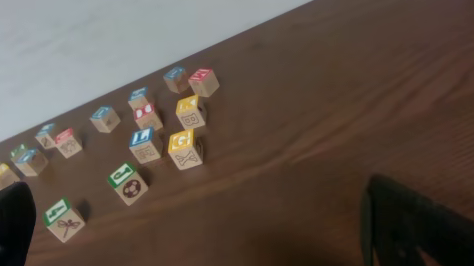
the cube at (63, 219) left-right offset from the gripper axis: Left: 14.1 cm
the cube at (63, 219) vertical offset from gripper line, tool frame: Down: 19.9 cm
fingertip plane to the cube at (63, 219): 18.7 cm
